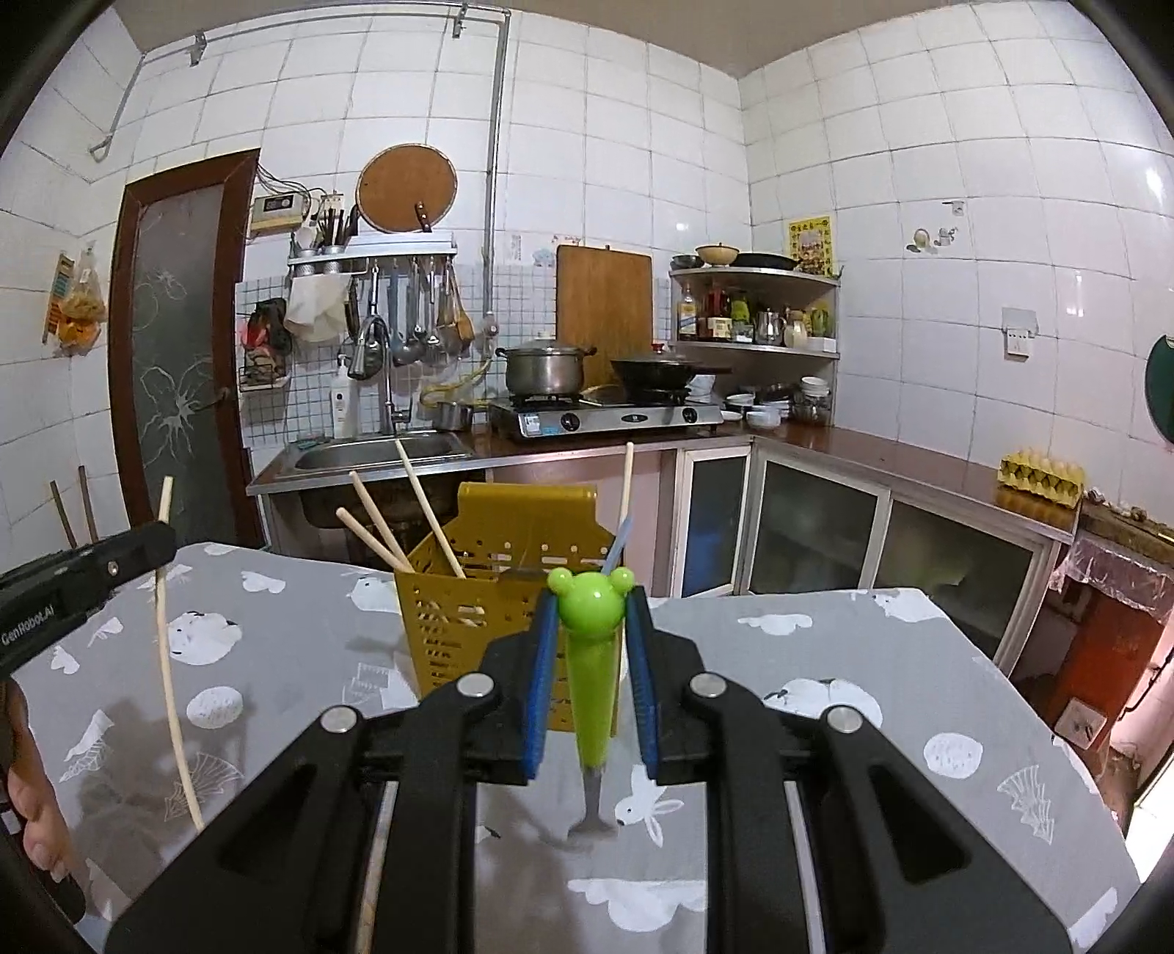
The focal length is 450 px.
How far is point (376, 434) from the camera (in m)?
1.403
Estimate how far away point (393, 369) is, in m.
1.413
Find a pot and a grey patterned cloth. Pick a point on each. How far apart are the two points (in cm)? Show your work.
Pot: at (540, 369), depth ≈ 131.0 cm
Grey patterned cloth: at (275, 641), depth ≈ 35.3 cm
Difference in the image plane ≈ 52.2 cm
Depth difference = 131.0 - 35.3 = 95.7 cm
Straight-line distance = √(difference in the image plane² + depth difference²) = √(52.2² + 95.7²) = 109.0 cm
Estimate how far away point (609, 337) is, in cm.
176.5
